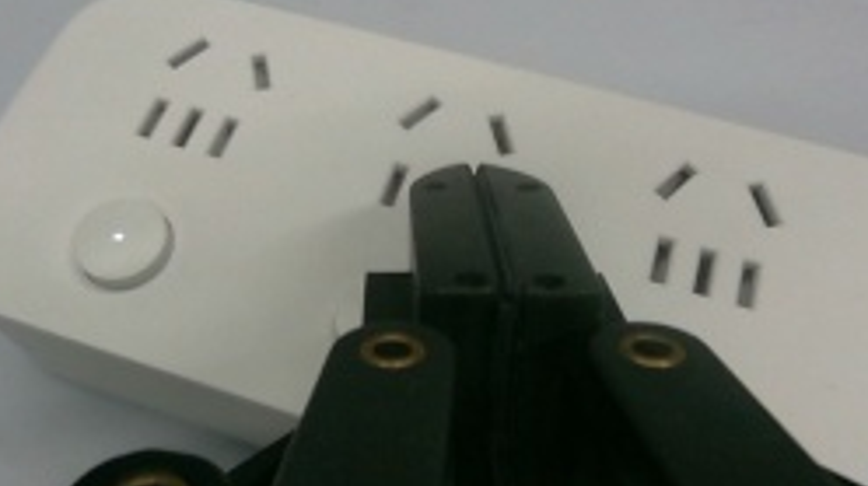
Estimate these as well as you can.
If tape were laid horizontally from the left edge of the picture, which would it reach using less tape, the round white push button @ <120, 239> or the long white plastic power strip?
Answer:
The round white push button.
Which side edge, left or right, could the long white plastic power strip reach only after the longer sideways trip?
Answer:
Left.
